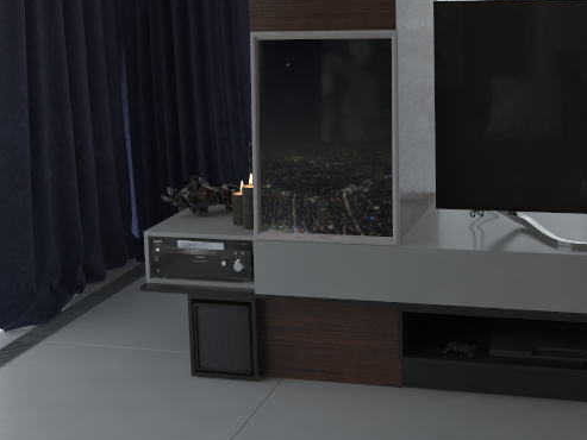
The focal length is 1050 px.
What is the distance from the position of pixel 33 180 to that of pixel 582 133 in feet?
7.65

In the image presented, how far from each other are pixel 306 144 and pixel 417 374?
856 millimetres

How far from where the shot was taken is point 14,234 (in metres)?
4.33

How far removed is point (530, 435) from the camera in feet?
10.5

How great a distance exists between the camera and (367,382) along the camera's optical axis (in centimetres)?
363

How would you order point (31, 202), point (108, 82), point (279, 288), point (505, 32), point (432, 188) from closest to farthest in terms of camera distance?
point (505, 32) → point (279, 288) → point (432, 188) → point (31, 202) → point (108, 82)

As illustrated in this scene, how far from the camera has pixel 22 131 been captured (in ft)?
14.1

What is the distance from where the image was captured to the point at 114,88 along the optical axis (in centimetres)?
508

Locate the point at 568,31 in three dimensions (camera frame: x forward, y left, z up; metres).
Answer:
(3.31, -0.88, 0.60)

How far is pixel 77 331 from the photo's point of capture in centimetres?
430

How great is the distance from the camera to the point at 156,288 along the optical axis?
373 centimetres

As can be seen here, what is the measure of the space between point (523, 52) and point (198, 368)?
156 centimetres

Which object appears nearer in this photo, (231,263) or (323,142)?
(323,142)

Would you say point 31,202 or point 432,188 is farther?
point 31,202

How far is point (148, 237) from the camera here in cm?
376

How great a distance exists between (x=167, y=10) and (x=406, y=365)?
235 cm

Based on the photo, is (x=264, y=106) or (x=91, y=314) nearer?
(x=264, y=106)

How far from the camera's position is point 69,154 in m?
4.62

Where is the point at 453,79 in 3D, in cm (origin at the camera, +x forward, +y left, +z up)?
(346, -53, 47)

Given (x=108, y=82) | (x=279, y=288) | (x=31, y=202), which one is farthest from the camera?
(x=108, y=82)

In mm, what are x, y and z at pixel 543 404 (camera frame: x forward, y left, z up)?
(3416, -804, -591)

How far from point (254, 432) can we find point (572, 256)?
1.12 meters

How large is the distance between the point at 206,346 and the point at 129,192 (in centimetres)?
172
